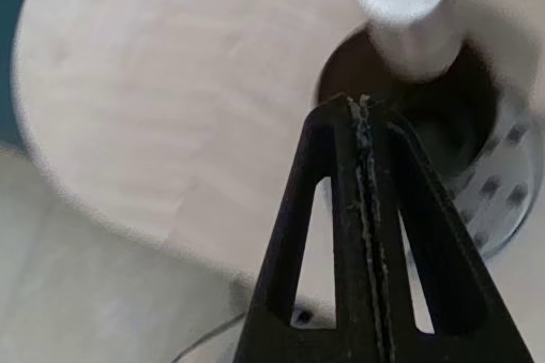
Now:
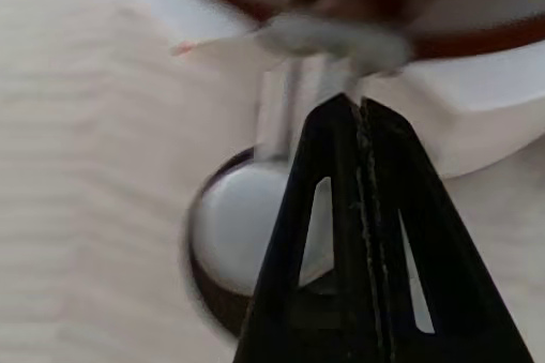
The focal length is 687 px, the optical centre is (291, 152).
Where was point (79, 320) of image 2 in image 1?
[201, 200]
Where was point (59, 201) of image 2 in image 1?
[200, 98]
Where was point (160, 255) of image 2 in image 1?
[279, 154]
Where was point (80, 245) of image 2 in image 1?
[212, 137]
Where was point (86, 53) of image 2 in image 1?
out of view
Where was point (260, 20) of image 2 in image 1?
out of view
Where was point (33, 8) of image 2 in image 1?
out of view
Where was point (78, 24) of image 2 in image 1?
out of view
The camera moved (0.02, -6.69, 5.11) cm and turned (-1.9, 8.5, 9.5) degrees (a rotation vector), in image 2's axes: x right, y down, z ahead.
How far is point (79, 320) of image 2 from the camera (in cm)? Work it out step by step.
Match in image 1: (201, 200)
Lens distortion: small
Corrected for the turn = (201, 200) rotated by (1.9, -8.5, -9.5) degrees = (103, 202)
Parallax in y = 202 - 320 = -118 px
Pixels from centre = 202 - 152 = 50 px
Depth = (focal length · move down - pixels from centre · move ahead) / parallax = (687 · (-6.69) - 50 · 5.11) / (-118) = (-4596.03 - 255.5) / (-118) = -4851.53 / (-118) = 41.1 cm
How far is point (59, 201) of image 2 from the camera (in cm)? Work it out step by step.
Match in image 1: (200, 98)
Lens distortion: small
Corrected for the turn = (200, 98) rotated by (1.9, -8.5, -9.5) degrees = (83, 98)
Parallax in y = 98 - 201 = -103 px
Pixels from centre = 98 - 152 = -54 px
Depth = (focal length · move down - pixels from centre · move ahead) / parallax = (687 · (-6.69) - (-54) · 5.11) / (-103) = (-4596.03 - (-275.94)) / (-103) = -4320.09 / (-103) = 41.9 cm
